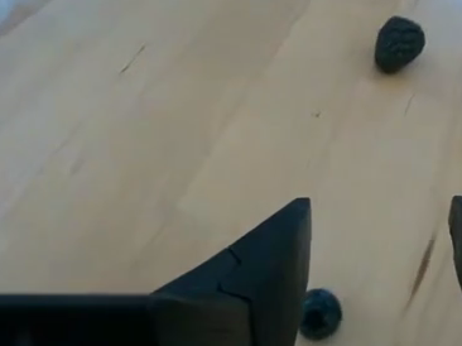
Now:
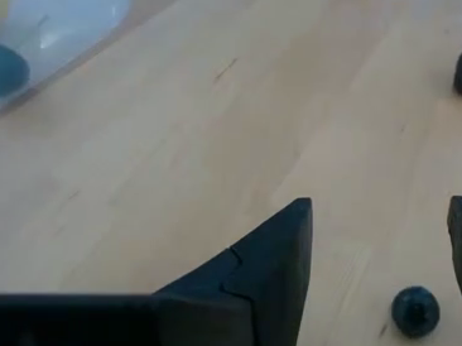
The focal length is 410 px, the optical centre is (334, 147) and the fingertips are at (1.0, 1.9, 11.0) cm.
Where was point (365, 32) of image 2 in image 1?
[286, 5]
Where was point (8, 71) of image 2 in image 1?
out of view
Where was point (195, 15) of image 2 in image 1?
out of view
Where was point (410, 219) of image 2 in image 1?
[322, 213]
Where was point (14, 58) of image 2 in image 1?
out of view
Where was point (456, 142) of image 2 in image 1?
[374, 125]
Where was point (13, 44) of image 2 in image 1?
out of view
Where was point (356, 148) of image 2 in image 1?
[270, 139]
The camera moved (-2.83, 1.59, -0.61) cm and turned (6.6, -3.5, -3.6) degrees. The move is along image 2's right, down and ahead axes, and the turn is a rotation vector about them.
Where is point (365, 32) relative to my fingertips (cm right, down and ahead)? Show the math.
Match in image 1: (286, 5)
Lens distortion: small
Corrected for the turn = (286, 5) rotated by (-6.6, 3.5, 3.6) degrees = (320, 55)
Parallax in x = 320 − 365 = -45 px
Pixels from centre = 320 − 334 = -14 px
Depth = (focal length × move right − pixels from centre × move ahead) ÷ parallax = (410 × (-2.83) − (-14) × (-0.61)) ÷ (-45) = (-1160.3 − 8.54) ÷ (-45) = -1168.84 ÷ (-45) = 26.0 cm
Right of the camera = (x − centre x) × depth ÷ focal length = (365 − 334) × 26.0 ÷ 410 = 2.0 cm
Down from the camera = (y − centre y) × depth ÷ focal length = (32 − 147) × 26.0 ÷ 410 = -7.3 cm
From the fingertips = (right, down, depth) − fingertips = (2.0, -7.3, 26.0) − (1.0, 1.9, 11.0) = (1.0, -9.2, 15.0) cm
Between the fingers? no
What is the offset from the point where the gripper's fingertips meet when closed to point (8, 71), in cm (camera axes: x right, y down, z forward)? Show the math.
Match in image 1: out of view, so can't triangulate
Depth ≈ 19.9 cm
Right of the camera ≈ -16.1 cm
Down from the camera ≈ -3.8 cm
From the fingertips = (right, down, depth) − fingertips = (-16.1, -3.8, 19.9) − (1.0, 1.9, 11.0) = (-17.1, -5.7, 8.9) cm
Between the fingers? no
